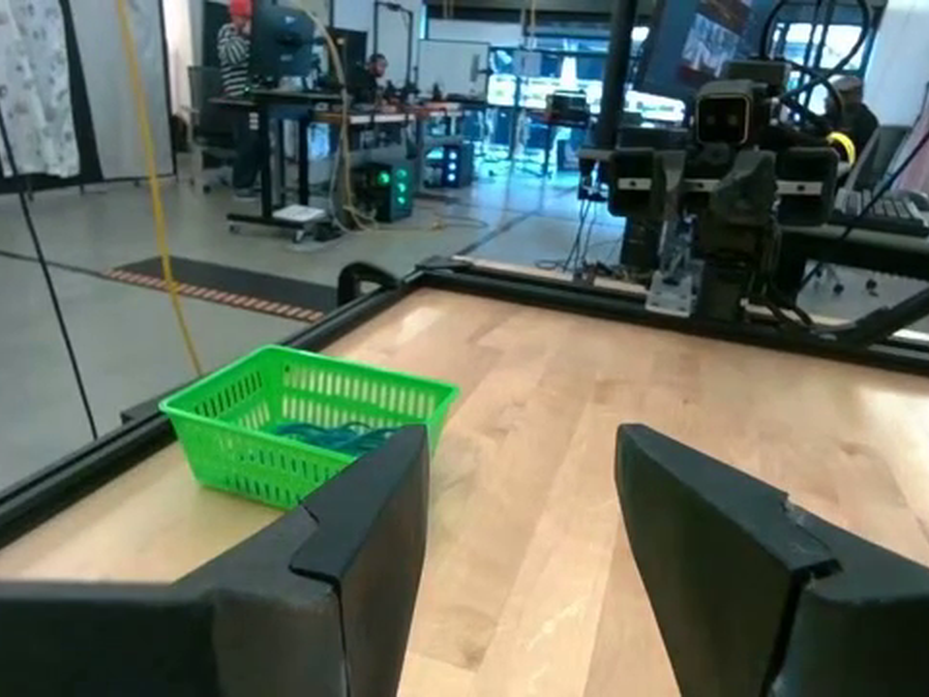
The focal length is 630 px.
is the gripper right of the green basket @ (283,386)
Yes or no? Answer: Yes.
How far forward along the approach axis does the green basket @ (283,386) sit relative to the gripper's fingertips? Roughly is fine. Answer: Around 32 cm to go.
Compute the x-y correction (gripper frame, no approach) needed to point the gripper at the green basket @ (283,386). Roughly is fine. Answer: Move the gripper 14 cm left and 12 cm down.
